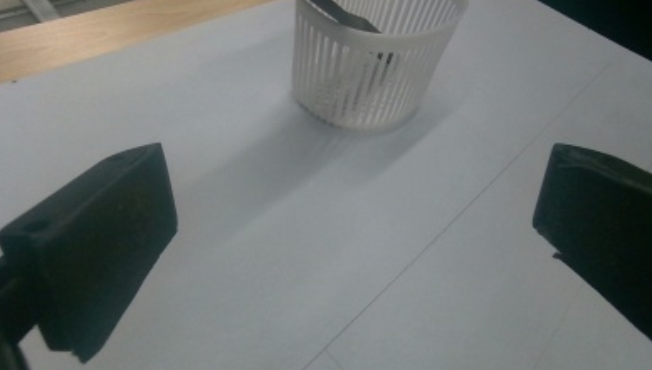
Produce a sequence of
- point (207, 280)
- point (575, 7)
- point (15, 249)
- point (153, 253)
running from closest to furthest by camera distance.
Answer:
point (15, 249) < point (153, 253) < point (207, 280) < point (575, 7)

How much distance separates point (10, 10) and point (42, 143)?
1.481 metres

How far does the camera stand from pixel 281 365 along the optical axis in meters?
0.194

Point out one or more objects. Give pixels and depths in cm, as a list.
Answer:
- basket (377, 56): 23.9 cm
- utensil (336, 9): 22.9 cm

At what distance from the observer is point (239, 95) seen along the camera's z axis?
12.25 inches

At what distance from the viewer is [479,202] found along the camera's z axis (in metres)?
0.281

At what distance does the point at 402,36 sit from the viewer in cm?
22.5

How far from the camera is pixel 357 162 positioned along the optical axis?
0.941 ft

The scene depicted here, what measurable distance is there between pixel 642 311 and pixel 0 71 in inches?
16.99

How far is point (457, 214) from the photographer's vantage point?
0.272 m

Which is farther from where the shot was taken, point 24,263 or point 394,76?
point 394,76

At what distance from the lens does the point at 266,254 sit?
23.0 cm

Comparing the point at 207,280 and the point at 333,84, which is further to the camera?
the point at 333,84

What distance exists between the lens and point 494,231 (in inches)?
10.51

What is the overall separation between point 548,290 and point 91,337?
27.0cm

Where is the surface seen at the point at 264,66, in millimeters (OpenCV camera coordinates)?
(-56, -109, 339)

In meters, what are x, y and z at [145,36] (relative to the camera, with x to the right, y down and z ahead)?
(-0.181, -0.149, 0.368)

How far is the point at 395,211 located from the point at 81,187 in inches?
8.73
